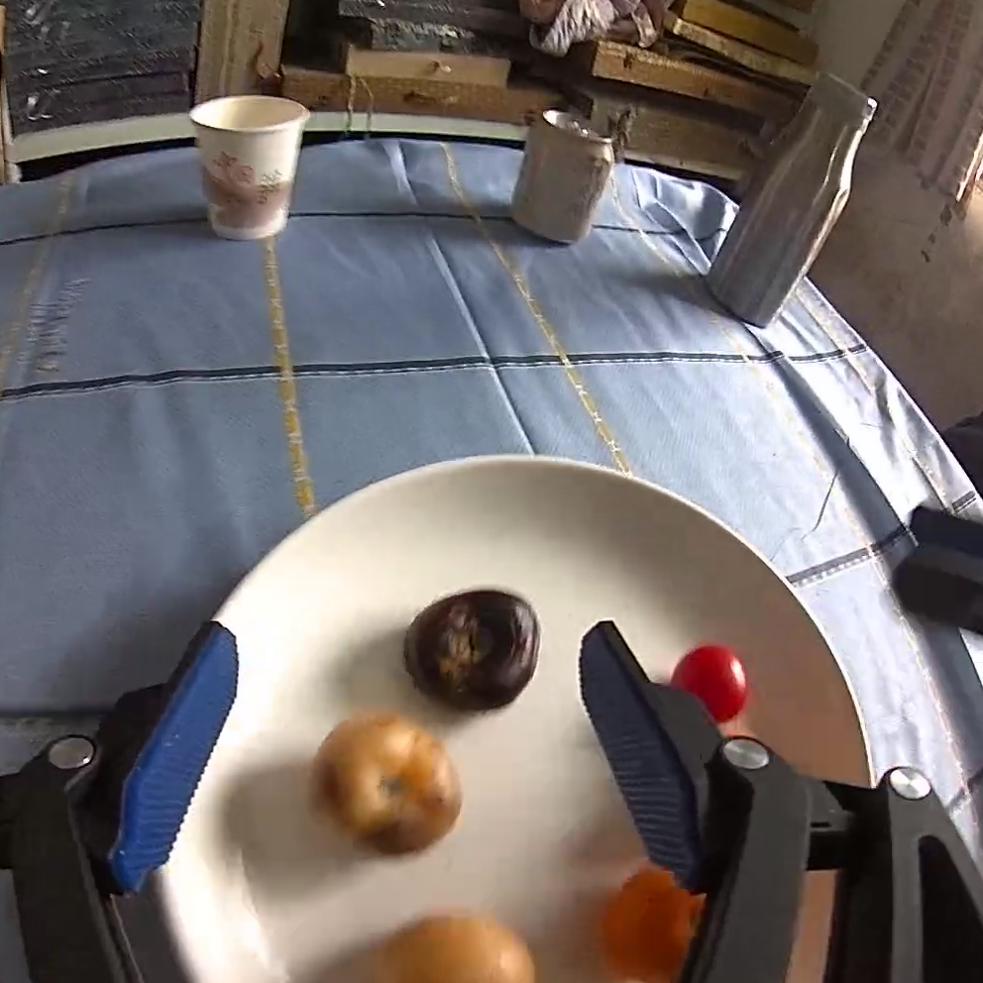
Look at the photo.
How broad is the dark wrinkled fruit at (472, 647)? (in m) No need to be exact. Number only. 0.05
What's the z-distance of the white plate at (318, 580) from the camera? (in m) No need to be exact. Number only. 0.20
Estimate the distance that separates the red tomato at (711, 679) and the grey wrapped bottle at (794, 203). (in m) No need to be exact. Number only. 0.36
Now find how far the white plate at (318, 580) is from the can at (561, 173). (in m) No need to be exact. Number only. 0.34
